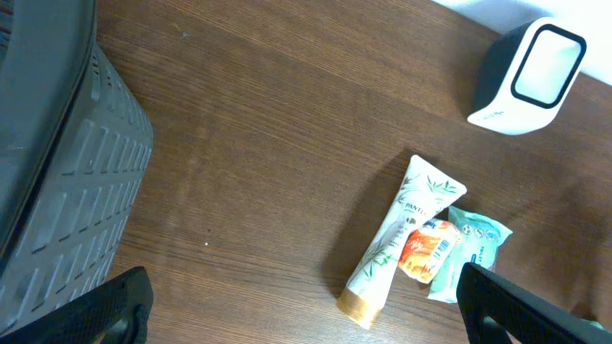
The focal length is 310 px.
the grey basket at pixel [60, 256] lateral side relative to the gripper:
left
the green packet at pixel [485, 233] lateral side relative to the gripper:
right
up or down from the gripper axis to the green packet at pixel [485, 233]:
down
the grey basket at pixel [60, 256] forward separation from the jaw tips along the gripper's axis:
5.8 cm
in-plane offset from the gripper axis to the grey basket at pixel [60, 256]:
13.2 cm to the left; 4.1 cm down
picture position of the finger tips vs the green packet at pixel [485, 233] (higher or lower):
lower
